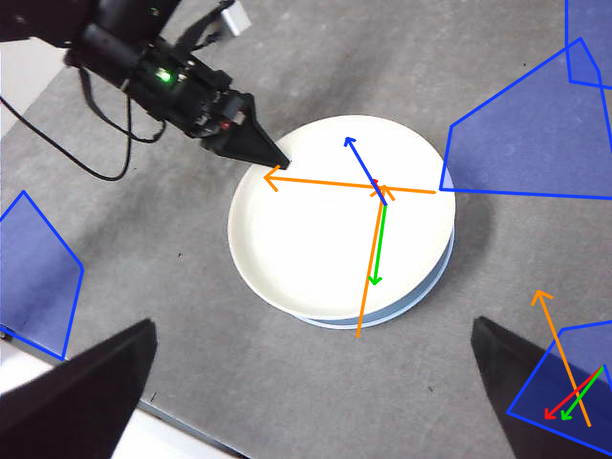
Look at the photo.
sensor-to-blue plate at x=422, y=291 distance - 36.6 cm
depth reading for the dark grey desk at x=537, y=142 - 44.6 cm
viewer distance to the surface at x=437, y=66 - 53.9 cm
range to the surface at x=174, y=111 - 36.0 cm
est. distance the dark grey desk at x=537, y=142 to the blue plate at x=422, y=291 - 21.3 cm
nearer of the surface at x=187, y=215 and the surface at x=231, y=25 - the surface at x=231, y=25
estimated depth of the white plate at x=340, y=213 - 41.3 cm
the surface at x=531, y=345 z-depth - 10.2 cm
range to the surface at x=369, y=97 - 54.6 cm
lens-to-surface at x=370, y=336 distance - 39.4 cm
